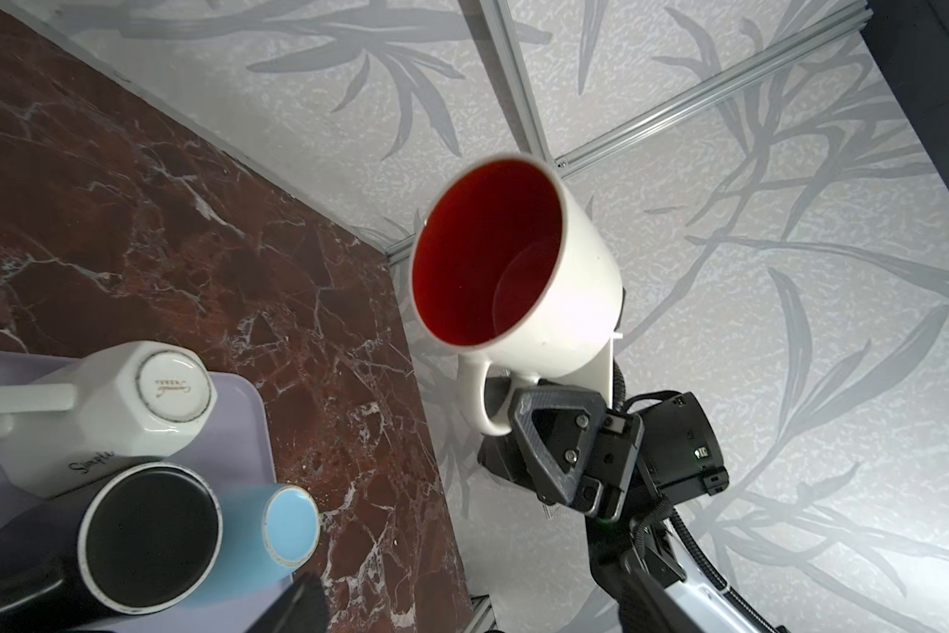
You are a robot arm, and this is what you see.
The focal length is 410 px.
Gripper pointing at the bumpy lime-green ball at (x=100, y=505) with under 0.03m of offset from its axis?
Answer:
not in view
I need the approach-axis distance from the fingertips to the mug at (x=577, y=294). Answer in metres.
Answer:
0.104
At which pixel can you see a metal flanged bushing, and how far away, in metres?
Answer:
metal flanged bushing not visible
